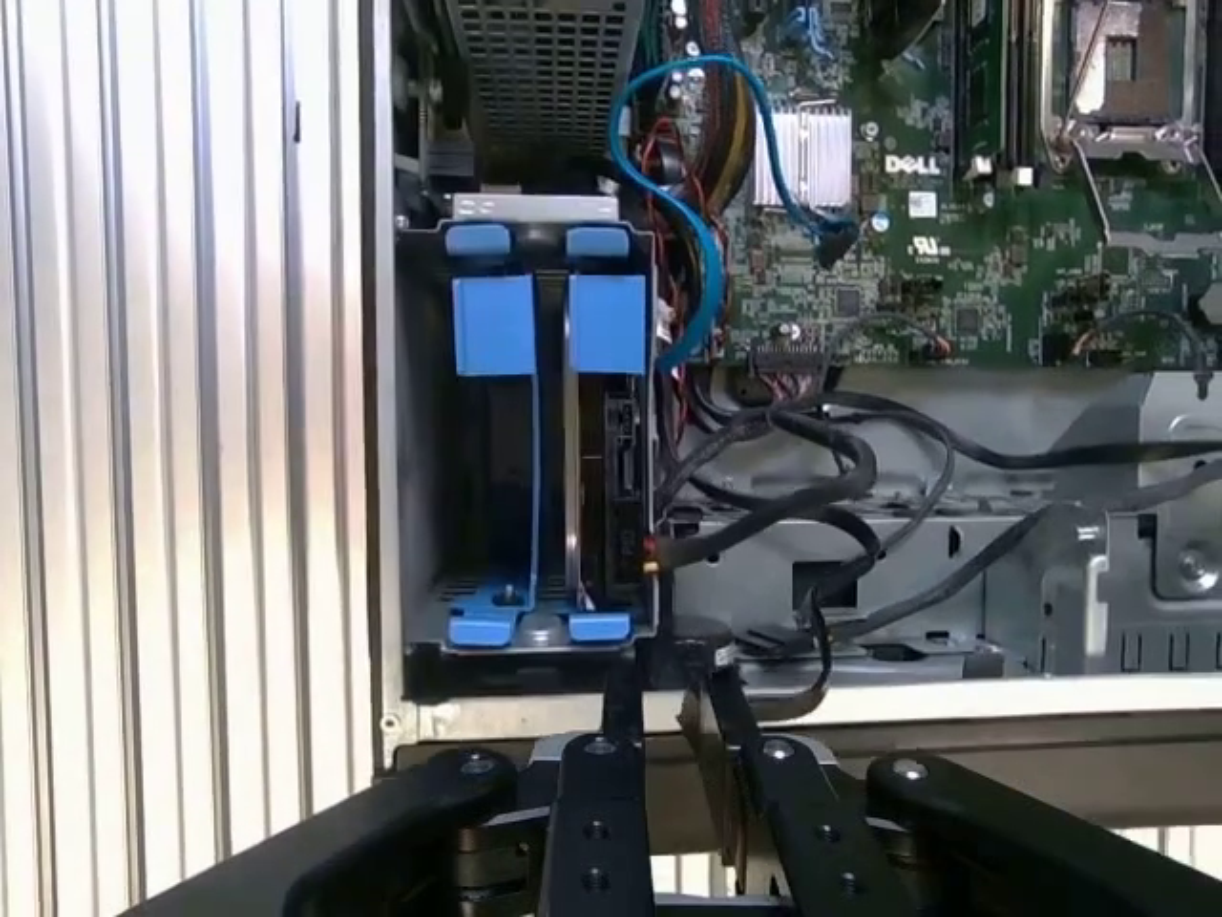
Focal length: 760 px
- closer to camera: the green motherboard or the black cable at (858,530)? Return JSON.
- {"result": "black cable"}
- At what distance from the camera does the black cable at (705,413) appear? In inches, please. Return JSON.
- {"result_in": 13.6}
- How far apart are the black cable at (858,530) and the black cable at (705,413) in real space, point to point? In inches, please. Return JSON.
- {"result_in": 4.0}
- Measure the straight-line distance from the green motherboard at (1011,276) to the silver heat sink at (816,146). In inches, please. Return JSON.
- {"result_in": 4.4}
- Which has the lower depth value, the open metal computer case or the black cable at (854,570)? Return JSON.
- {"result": "open metal computer case"}
